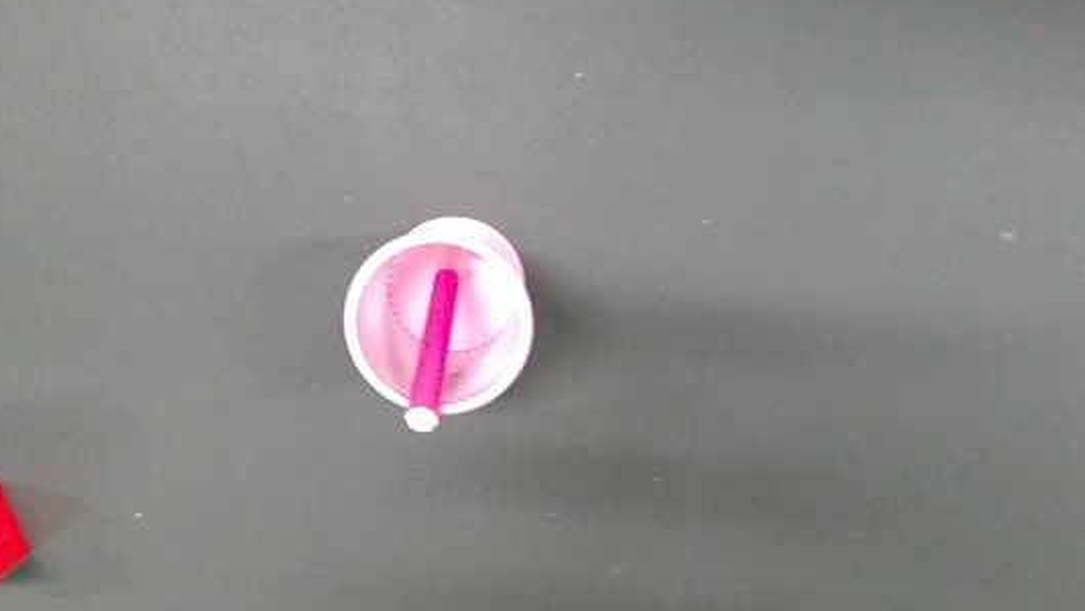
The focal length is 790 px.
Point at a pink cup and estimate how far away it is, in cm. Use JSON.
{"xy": [397, 337], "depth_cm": 45.3}
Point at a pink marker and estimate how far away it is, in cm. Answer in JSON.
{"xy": [430, 379], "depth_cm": 35.4}
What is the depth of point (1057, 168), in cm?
43.8
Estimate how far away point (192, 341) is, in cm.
48.8
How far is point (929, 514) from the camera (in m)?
0.512
